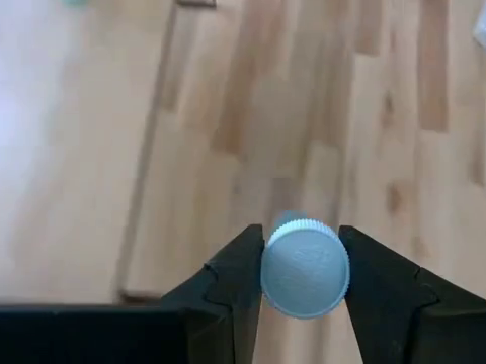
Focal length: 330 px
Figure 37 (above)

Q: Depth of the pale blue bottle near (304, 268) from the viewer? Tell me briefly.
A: Looks like 84 millimeters.
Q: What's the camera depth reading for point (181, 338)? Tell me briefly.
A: Somewhere near 36 millimeters.
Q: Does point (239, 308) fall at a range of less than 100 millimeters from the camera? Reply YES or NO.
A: YES
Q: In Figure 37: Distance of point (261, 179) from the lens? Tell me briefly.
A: Somewhere near 400 millimeters.
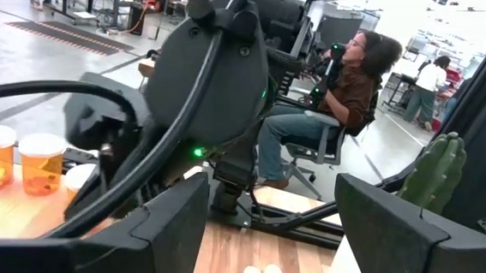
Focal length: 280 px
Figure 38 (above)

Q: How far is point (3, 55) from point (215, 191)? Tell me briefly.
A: 3601 millimeters or so.
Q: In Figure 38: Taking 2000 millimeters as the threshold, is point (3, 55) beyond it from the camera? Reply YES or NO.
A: YES
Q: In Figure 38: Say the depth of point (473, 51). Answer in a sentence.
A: I'd estimate 4408 millimeters.
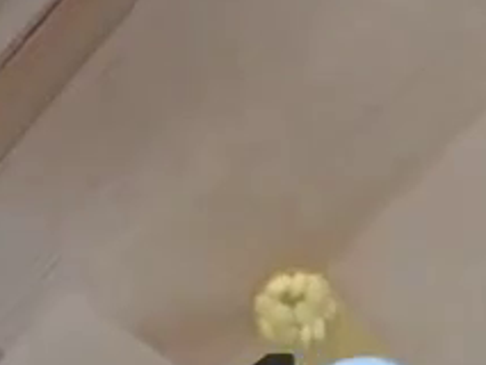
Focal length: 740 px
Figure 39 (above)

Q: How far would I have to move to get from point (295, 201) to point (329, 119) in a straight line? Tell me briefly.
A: About 23 millimeters apart.
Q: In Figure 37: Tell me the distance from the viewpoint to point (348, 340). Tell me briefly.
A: Roughly 348 millimeters.
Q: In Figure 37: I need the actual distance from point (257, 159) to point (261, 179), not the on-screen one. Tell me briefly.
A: 26 millimeters or so.
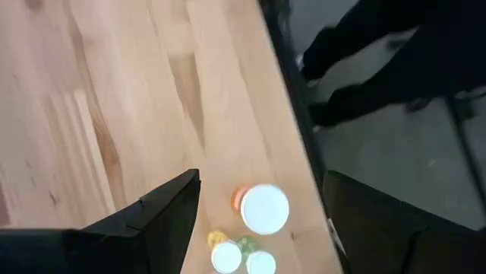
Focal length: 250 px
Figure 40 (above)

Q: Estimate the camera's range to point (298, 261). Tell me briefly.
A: 326 millimeters or so.
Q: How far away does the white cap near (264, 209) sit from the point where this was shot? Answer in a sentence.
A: That's 235 millimeters.
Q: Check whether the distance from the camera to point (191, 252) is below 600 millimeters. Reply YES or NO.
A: YES
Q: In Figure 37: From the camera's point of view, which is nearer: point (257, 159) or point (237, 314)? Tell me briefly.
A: Going with point (237, 314).
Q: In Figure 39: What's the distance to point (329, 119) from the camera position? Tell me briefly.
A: 187 millimeters from the camera.
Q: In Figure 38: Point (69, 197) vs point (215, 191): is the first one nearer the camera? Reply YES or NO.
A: YES
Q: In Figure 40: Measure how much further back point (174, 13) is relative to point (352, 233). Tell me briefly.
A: Estimated 221 millimeters.
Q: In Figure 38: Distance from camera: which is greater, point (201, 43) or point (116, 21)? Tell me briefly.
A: Looks like point (116, 21).
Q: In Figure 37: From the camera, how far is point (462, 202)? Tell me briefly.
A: Roughly 378 millimeters.
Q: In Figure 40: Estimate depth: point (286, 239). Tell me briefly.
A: About 325 millimeters.
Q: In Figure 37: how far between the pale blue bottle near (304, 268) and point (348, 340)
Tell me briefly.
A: Straight line: 322 millimeters.
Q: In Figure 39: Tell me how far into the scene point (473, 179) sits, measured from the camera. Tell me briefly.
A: 197 millimeters.
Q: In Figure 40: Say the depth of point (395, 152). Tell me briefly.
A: Estimated at 454 millimeters.
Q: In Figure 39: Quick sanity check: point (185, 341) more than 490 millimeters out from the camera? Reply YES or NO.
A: NO
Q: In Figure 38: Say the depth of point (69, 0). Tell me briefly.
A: Approximately 4965 millimeters.
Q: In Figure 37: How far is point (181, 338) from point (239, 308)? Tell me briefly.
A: Estimated: 30 millimeters.
